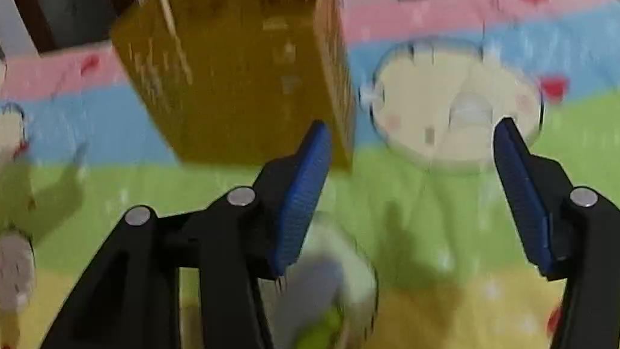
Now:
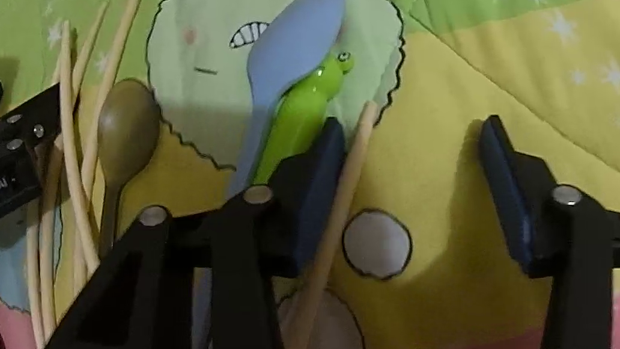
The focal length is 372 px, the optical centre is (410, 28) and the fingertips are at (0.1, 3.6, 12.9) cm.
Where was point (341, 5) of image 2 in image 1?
[337, 270]
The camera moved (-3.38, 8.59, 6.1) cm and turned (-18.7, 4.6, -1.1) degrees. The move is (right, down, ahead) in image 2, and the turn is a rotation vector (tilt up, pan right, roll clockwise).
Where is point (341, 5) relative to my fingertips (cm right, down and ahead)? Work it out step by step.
Same point in image 1: (337, 270)
Lens distortion: too large to triangulate
Estimated depth ~ 14.6 cm
Right of the camera = (x - centre x) * depth / focal length = (341 - 410) * 14.6 / 372 = -2.7 cm
Down from the camera = (y - centre y) * depth / focal length = (5 - 28) * 14.6 / 372 = -0.9 cm
From the fingertips = (right, down, depth) - fingertips = (-2.7, -0.9, 14.6) - (0.1, 3.6, 12.9) = (-2.8, -4.5, 1.7) cm
Between the fingers? no
